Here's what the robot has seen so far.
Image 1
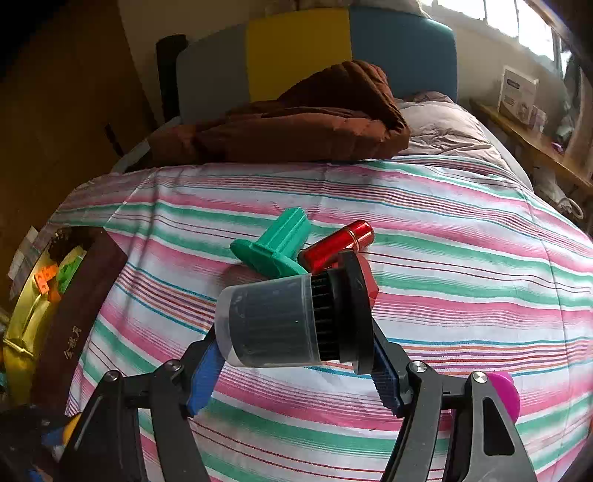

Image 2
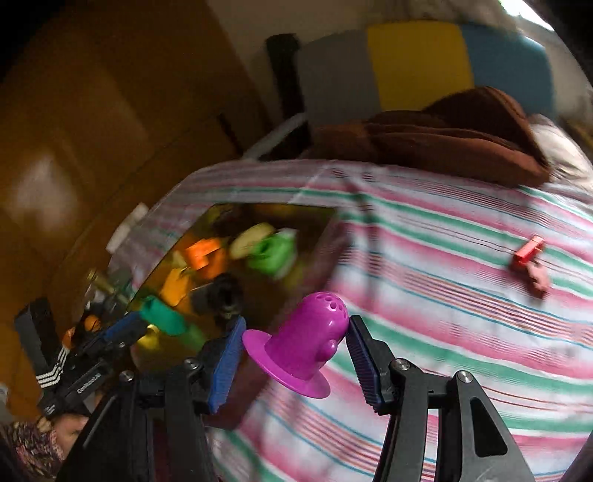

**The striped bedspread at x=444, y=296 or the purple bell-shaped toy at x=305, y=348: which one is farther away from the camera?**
striped bedspread

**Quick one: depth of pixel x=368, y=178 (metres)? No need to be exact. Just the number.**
0.36

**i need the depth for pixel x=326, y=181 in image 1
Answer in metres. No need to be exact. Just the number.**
0.27

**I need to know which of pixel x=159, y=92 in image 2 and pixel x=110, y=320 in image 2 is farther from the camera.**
pixel x=159, y=92 in image 2

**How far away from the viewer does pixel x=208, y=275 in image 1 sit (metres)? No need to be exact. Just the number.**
0.21

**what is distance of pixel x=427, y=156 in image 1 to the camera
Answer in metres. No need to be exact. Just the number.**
0.30

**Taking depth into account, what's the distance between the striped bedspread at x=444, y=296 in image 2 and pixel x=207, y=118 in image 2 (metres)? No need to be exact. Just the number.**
1.34

